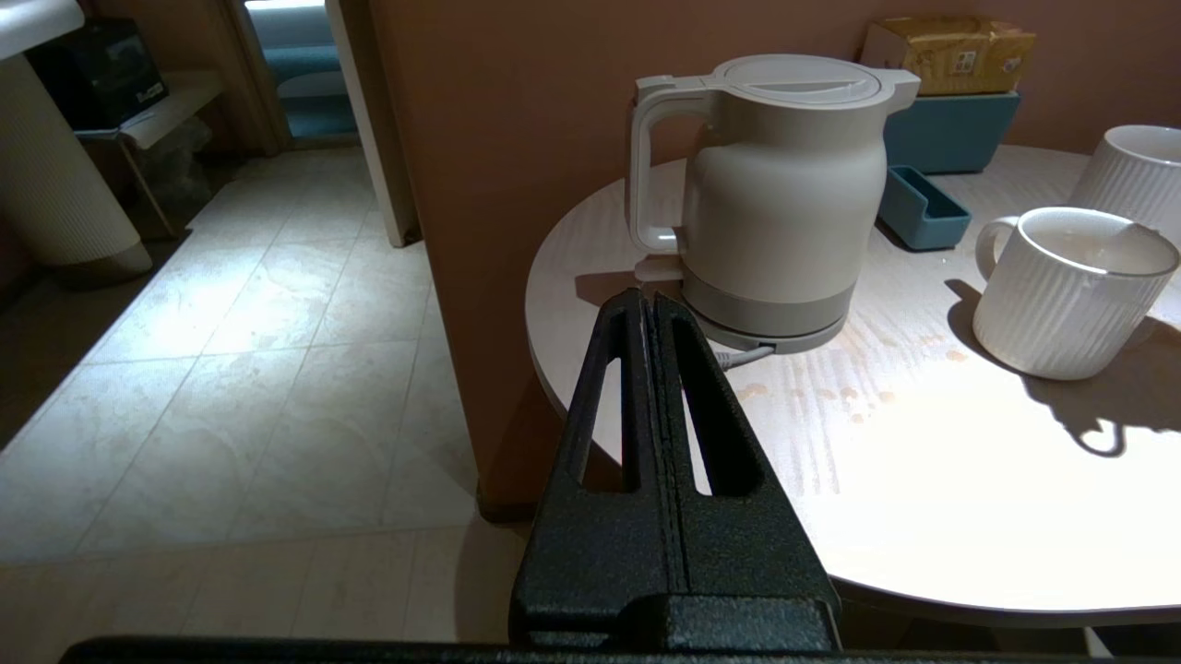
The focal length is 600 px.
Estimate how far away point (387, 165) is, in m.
1.821
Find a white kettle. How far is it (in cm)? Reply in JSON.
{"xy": [775, 184], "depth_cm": 38.6}
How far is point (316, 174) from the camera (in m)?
2.268
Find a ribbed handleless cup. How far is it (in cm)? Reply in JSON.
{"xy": [1134, 167], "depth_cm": 51.0}
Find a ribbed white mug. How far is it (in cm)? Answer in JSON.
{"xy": [1071, 291], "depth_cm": 38.9}
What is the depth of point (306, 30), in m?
2.457
